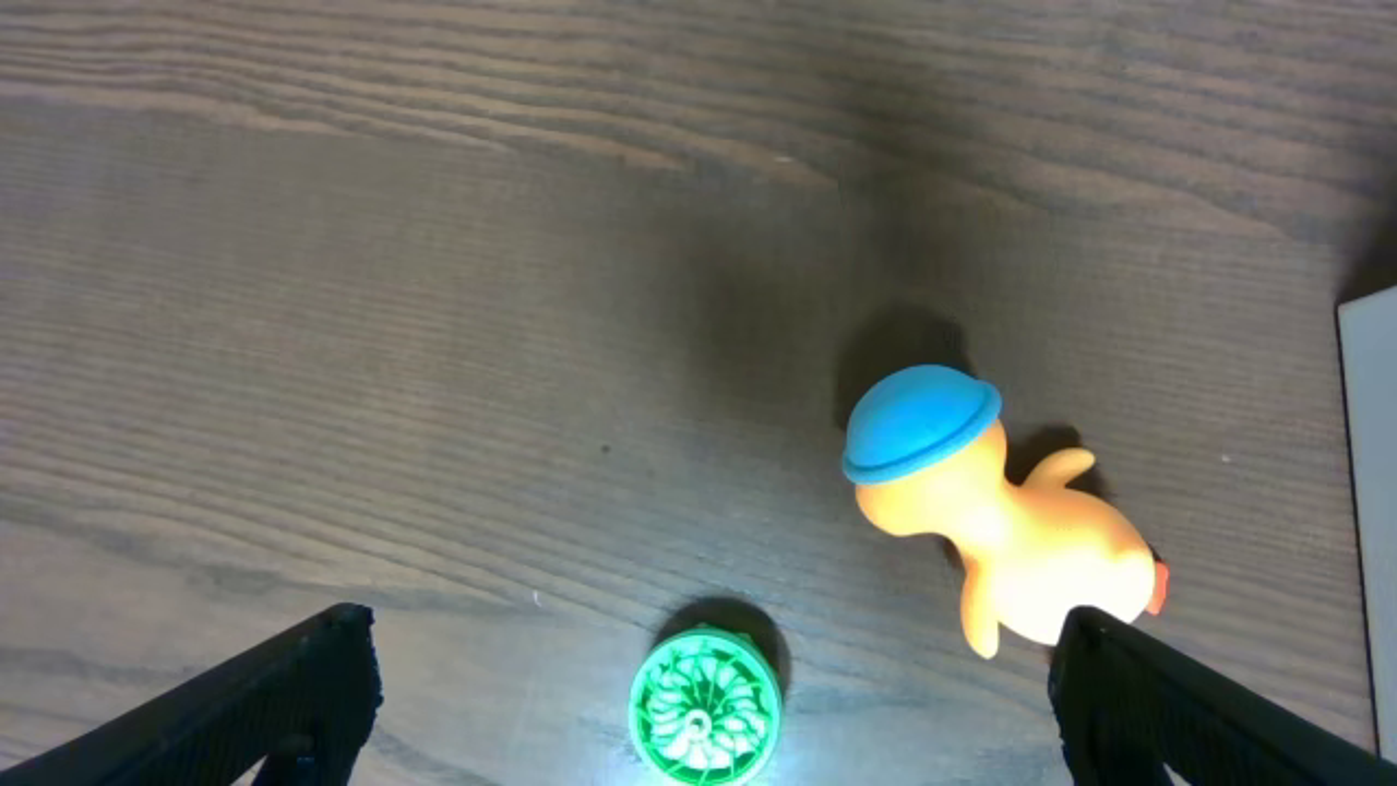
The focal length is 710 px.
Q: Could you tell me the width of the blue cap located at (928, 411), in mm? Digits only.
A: 30
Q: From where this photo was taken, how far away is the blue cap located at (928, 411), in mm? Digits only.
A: 213
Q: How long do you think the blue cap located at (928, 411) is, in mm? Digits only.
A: 49
